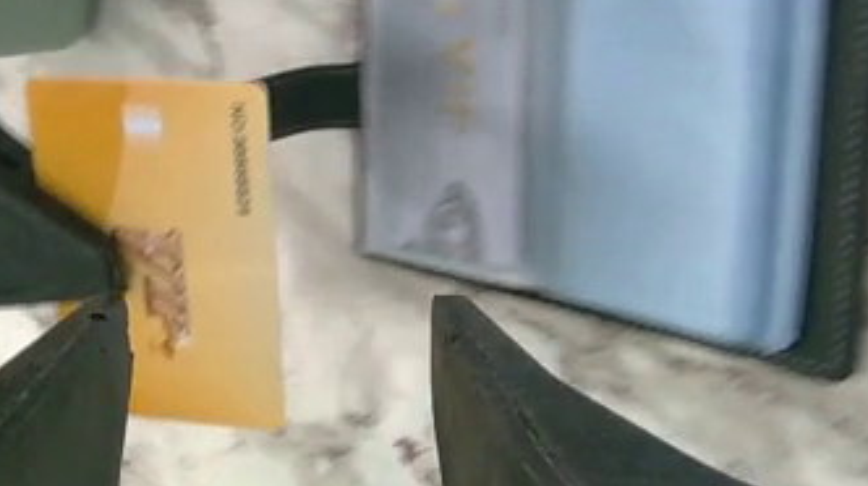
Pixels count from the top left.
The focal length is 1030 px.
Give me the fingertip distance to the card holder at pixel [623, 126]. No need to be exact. 130 mm
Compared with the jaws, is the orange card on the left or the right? left
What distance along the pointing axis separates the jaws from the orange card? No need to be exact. 55 mm
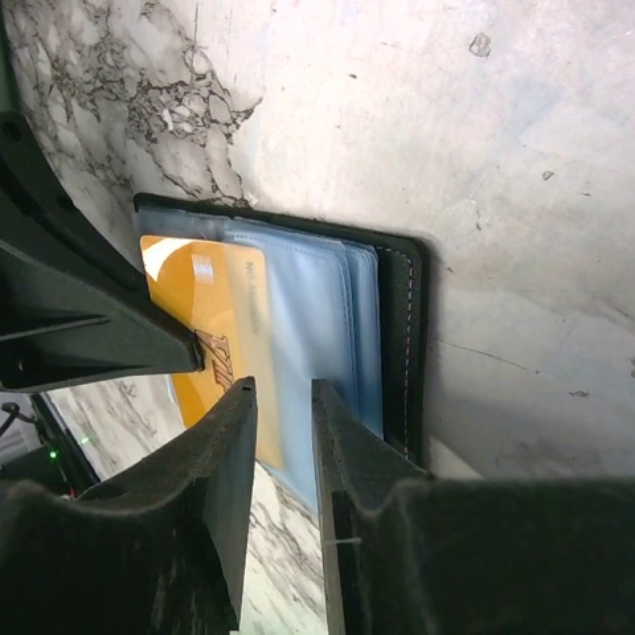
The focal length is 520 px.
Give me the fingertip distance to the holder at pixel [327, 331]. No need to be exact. 21 mm
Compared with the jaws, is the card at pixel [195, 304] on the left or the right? left
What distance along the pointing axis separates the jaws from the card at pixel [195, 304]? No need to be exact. 43 mm
